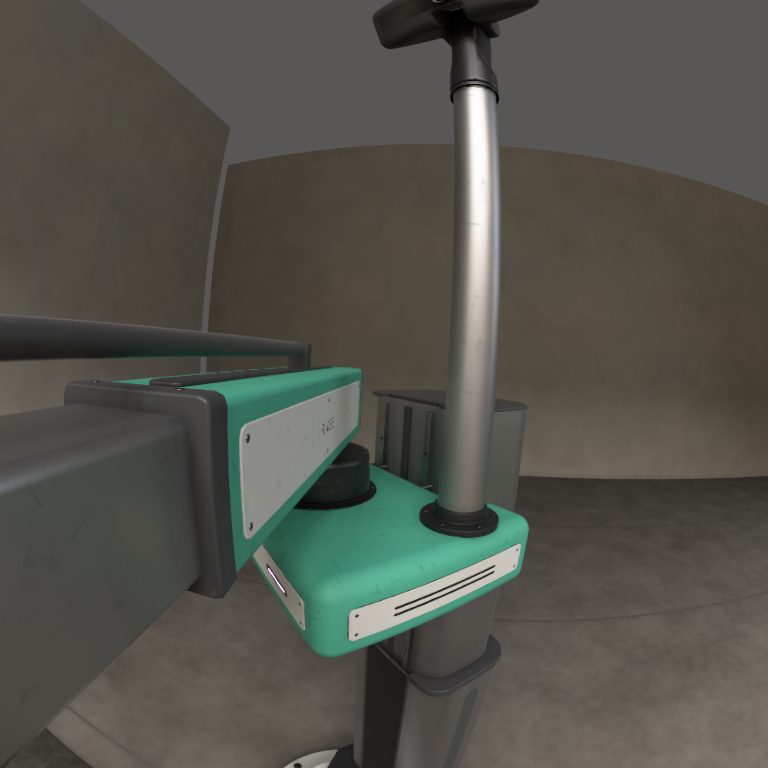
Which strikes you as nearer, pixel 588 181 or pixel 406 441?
pixel 406 441

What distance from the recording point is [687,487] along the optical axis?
3.45 m

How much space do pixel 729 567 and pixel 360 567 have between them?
3.06 m

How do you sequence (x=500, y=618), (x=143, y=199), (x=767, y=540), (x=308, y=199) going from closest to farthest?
(x=500, y=618)
(x=767, y=540)
(x=143, y=199)
(x=308, y=199)

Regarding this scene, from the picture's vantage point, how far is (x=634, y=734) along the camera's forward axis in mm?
760

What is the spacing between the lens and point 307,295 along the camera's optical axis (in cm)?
453.4

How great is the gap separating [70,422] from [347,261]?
14.983 ft

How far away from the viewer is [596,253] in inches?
151.87

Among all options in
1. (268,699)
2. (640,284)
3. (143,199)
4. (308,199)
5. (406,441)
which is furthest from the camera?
(308,199)

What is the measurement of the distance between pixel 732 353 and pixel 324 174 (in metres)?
5.85

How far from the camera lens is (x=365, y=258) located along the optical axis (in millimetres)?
4373

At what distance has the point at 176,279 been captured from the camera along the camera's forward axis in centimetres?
357.0

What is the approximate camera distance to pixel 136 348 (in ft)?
0.46

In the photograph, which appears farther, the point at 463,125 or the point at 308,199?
the point at 308,199

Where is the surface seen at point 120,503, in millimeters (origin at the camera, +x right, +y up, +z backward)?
(-83, -38, -97)

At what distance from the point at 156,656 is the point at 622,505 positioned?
12.607 ft

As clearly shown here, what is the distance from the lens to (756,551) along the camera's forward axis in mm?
1783

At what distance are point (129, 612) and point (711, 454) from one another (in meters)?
5.71

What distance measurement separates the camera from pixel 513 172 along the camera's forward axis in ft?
13.02

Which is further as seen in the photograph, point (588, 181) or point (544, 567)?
point (588, 181)

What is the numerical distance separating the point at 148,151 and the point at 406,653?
4.19 meters

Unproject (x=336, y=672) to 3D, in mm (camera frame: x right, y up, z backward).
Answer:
(-195, -1187, -1263)

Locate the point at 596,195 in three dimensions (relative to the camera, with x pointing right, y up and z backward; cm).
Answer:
(258.8, 229.6, -379.1)
